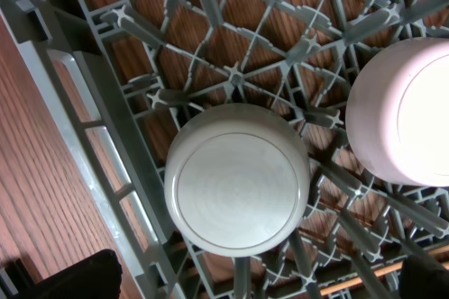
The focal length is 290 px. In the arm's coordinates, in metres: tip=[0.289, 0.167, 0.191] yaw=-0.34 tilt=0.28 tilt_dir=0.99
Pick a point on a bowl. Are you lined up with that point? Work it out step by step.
Bowl: at (235, 184)
Going straight down, the gripper lands at: (250, 186)
Error right in the picture ≈ -0.009 m
Error up in the picture ≈ 0.001 m
Picture right, in the arm's axes = (cos(yaw), sin(yaw)) = (cos(-0.34), sin(-0.34)) = (0.943, -0.333)
Picture up, in the arm's axes = (-sin(yaw), cos(yaw)) = (0.333, 0.943)
Move = error right × picture right + error up × picture up = -0.009 × (0.943, -0.333) + 0.001 × (0.333, 0.943) = (-0.008, 0.004) m
New position = tip + move = (0.289, 0.167) + (-0.008, 0.004) = (0.281, 0.171) m
Length of the move = √((-0.008)² + 0.004²) = 0.009 m
Lined up (within 0.02 m)? 0.009 < 0.02, so yes
